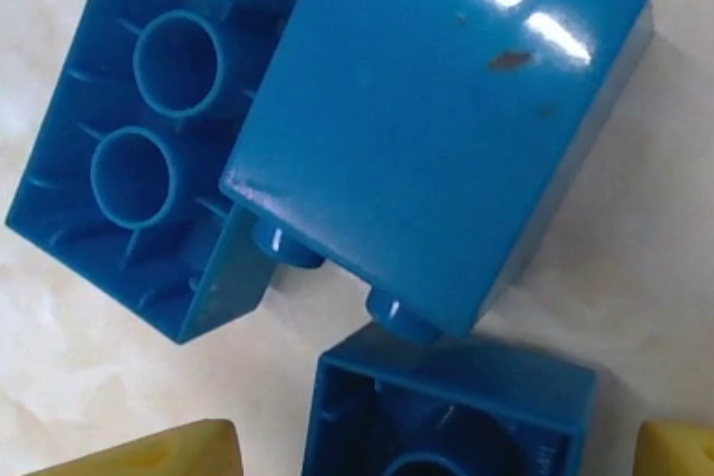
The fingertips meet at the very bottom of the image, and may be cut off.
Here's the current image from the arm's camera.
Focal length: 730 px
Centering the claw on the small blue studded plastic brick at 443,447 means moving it 0.0 centimeters right and 0.8 centimeters up.
